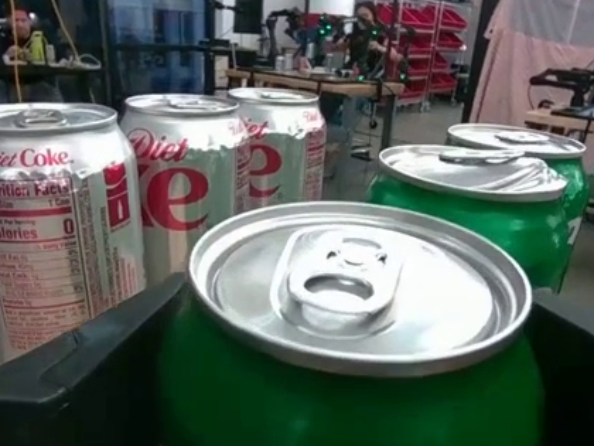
Question: Which is farther out, pixel (536, 177) or pixel (45, 85)?
Answer: pixel (45, 85)

Question: quick check: pixel (208, 357) or pixel (221, 139) closer to cam?
Answer: pixel (208, 357)

Question: distance camera pixel (197, 384)
Measure in m. Digits only.
Answer: 0.069

Question: In the actual world, pixel (45, 85) is how far from pixel (26, 363)? Measure in m. Digits only.
Answer: 4.068

